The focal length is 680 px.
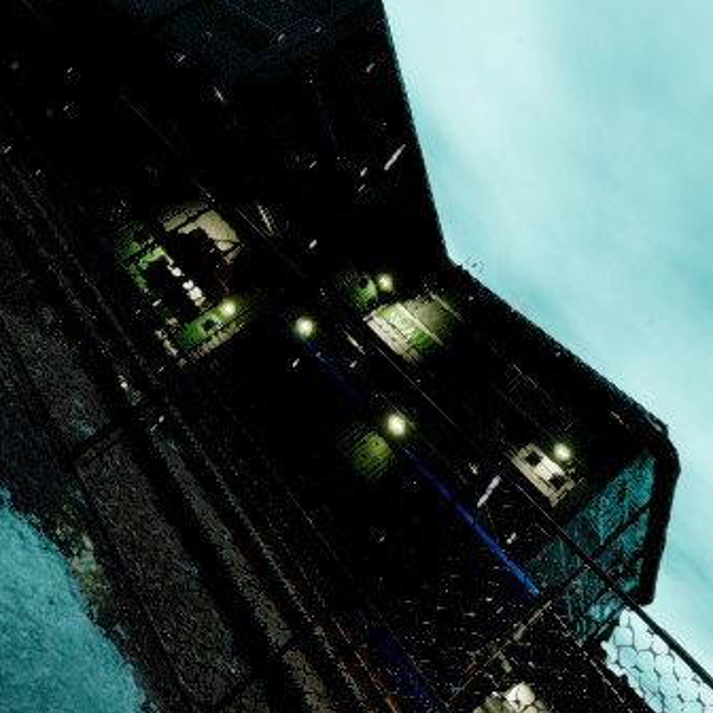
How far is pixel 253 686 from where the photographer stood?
4.80 m

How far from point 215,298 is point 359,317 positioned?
48.9 feet

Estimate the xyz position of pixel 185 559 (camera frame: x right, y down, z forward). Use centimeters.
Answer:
(-125, 152, 545)

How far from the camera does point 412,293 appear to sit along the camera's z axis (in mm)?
39380

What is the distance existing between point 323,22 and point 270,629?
2617 centimetres

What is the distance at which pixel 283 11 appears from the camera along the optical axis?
29360mm

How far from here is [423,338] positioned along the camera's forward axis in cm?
3717

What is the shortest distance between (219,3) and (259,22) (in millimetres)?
3467

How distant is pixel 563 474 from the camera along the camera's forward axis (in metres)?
28.2

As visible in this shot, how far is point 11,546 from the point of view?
3.52m

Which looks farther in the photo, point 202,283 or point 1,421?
point 202,283

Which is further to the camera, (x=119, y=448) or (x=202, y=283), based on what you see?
(x=202, y=283)

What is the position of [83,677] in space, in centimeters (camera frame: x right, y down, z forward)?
(-117, 140, 324)

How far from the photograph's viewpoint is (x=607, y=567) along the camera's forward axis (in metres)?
39.9

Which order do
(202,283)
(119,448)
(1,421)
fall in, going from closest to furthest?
1. (1,421)
2. (119,448)
3. (202,283)

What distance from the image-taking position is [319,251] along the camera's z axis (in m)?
34.1

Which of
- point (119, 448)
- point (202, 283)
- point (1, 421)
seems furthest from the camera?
point (202, 283)

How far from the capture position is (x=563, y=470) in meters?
30.5

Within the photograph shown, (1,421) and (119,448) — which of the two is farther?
(119,448)

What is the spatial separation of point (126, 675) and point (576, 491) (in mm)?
28564

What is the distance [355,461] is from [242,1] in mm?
21506

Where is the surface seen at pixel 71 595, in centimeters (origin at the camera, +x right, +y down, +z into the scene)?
(-140, 119, 371)

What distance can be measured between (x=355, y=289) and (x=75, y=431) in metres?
31.9
